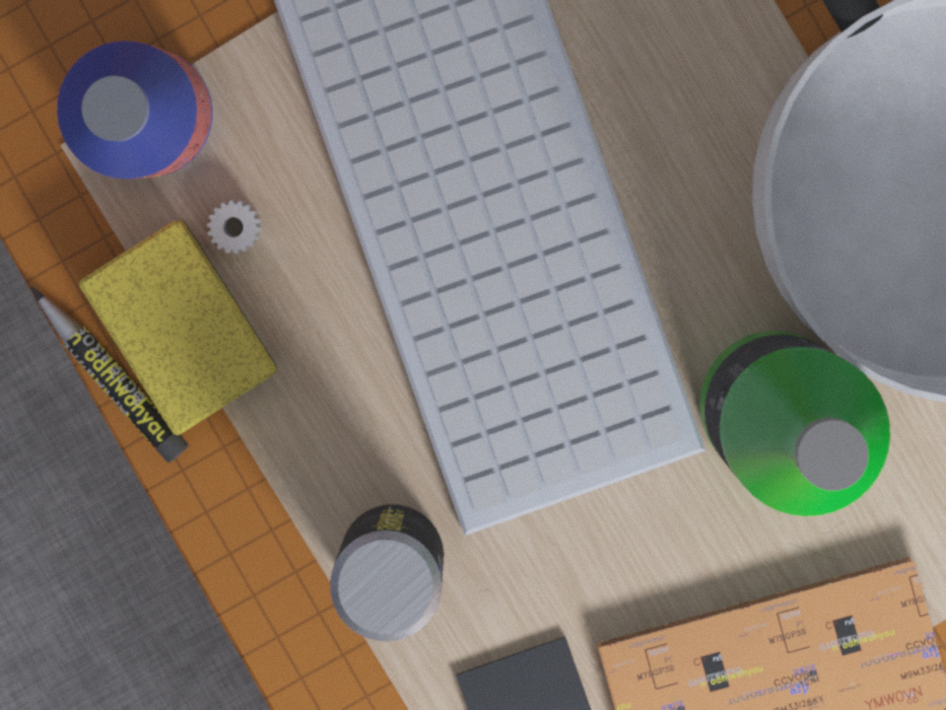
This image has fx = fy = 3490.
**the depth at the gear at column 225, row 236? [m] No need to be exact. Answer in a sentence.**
The distance between the camera and the gear at column 225, row 236 comes out to 1.8 m.

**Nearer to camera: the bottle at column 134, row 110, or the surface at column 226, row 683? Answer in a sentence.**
Of the two, the bottle at column 134, row 110 and the surface at column 226, row 683, the one nearest the camera is the bottle at column 134, row 110.

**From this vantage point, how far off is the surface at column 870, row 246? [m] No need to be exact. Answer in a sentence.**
The distance between the lens and the surface at column 870, row 246 is 1.8 m.

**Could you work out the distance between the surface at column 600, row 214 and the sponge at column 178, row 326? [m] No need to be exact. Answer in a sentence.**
The real-world distance between the surface at column 600, row 214 and the sponge at column 178, row 326 is approximately 0.2 m.

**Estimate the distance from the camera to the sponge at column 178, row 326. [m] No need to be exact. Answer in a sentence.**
The sponge at column 178, row 326 appears at a camera distance of 1.8 m.

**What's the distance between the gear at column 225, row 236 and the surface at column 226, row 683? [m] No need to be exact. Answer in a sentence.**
From the gear at column 225, row 236 to the surface at column 226, row 683 it is 0.9 m.

